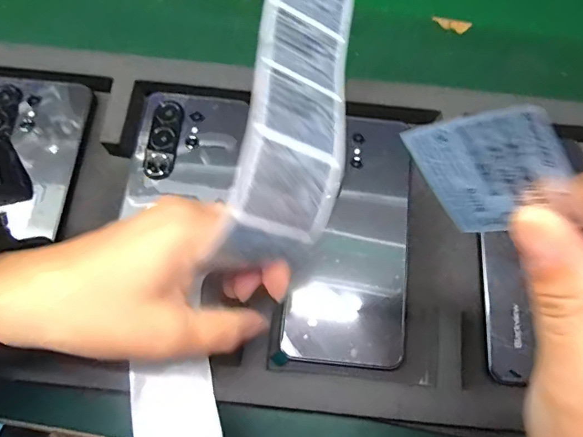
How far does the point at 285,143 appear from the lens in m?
0.187

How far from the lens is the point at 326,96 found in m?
0.211

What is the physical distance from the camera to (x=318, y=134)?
19.7cm

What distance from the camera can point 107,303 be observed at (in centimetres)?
17.9

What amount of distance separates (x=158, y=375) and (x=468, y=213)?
19.5 centimetres

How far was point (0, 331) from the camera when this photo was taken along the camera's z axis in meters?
0.176

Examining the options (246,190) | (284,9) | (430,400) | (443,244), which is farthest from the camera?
(443,244)

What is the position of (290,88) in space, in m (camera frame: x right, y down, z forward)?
(0.000, -0.059, 0.198)

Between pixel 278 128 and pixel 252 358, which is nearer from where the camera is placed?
pixel 278 128

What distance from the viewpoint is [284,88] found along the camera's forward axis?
196 millimetres

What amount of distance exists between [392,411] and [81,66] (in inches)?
12.17

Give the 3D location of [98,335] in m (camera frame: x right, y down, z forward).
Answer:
(-0.076, 0.046, 0.178)

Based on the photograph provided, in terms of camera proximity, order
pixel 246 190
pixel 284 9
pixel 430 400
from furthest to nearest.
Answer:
pixel 430 400 → pixel 284 9 → pixel 246 190

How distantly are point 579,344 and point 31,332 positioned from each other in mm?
187

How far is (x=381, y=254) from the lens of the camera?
287 millimetres

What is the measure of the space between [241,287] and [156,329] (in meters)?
0.058

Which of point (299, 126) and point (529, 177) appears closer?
point (529, 177)

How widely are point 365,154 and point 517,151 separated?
0.210 metres

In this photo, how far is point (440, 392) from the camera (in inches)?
9.95

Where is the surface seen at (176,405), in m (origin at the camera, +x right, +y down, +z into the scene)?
(-0.063, 0.103, 0.246)

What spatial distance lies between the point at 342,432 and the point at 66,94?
30.9 cm

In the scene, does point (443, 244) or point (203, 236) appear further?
point (443, 244)

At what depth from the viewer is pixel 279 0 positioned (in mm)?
207
